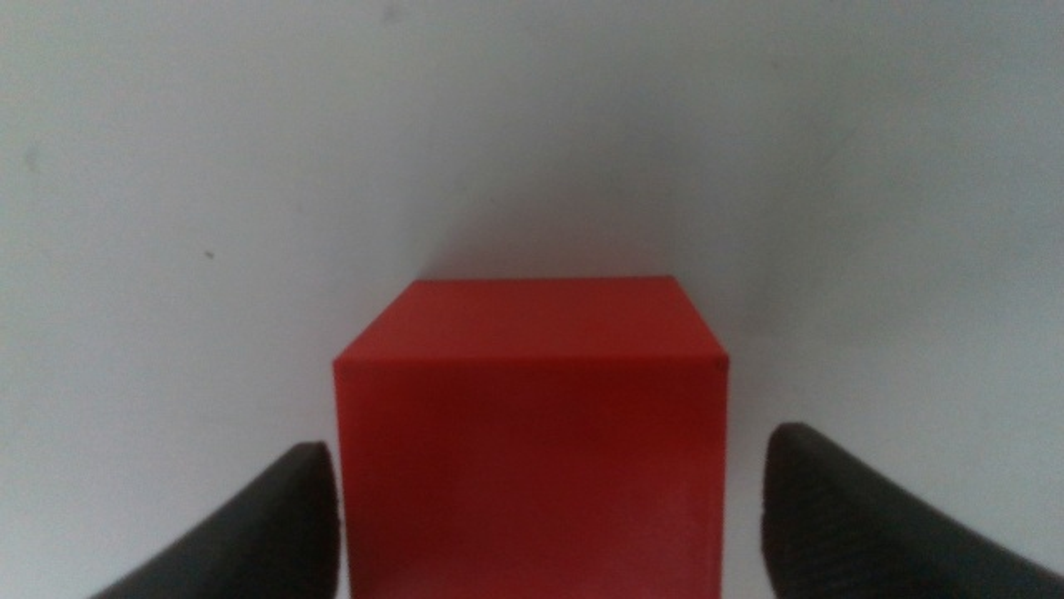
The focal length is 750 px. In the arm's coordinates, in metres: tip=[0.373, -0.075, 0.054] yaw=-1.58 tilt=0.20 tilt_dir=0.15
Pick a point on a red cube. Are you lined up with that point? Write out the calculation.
Red cube: pixel (534, 390)
Going straight down, the gripper lands at: (563, 484)
Offset right in the picture: about -0.002 m
Offset up in the picture: about 0.022 m
Picture right, in the arm's axes = (cos(yaw), sin(yaw)) = (cos(-1.58), sin(-1.58)) = (-0.009, -1.000)
Picture up, in the arm's axes = (-sin(yaw), cos(yaw)) = (1.000, -0.009)
Move = offset right * picture right + offset up * picture up = -0.002 * (-0.009, -1.000) + 0.022 * (1.000, -0.009) = (0.022, 0.002) m
New position = tip + move = (0.373, -0.075) + (0.022, 0.002) = (0.395, -0.073) m
Length of the move = sqrt(0.022^2 + 0.002^2) = 0.022 m
Lined up (within 0.02 m)? 0.022 >= 0.02, so no
